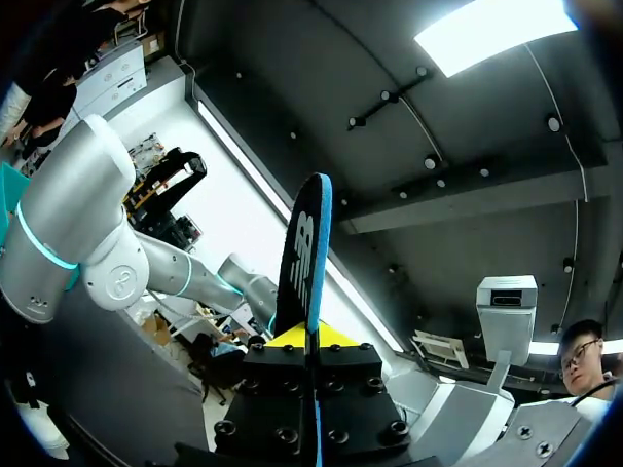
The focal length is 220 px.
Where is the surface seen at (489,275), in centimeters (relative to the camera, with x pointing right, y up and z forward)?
(231.4, -52.6, 207.9)

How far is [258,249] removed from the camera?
315.0 cm

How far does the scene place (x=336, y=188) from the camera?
336.7cm

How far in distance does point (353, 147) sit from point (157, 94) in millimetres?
3072

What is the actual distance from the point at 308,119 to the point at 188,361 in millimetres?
3695

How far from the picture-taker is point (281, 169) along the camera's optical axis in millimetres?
3105

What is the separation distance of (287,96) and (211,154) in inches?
57.17

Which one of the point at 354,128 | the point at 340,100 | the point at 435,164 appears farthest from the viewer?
the point at 354,128

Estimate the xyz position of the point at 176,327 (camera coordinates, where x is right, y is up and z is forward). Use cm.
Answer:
(-187.8, -128.8, 237.3)

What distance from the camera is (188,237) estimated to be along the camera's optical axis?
7.870ft

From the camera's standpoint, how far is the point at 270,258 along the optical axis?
10.581 feet

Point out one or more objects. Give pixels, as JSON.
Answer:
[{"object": "insole", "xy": [305, 244]}]

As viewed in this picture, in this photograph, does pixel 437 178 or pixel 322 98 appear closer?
pixel 437 178

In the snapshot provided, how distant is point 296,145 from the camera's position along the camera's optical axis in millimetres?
3223

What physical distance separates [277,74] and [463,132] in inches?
99.85

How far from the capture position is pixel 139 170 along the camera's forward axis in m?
2.372

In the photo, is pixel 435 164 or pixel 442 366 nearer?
pixel 435 164

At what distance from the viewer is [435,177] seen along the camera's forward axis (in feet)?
6.565
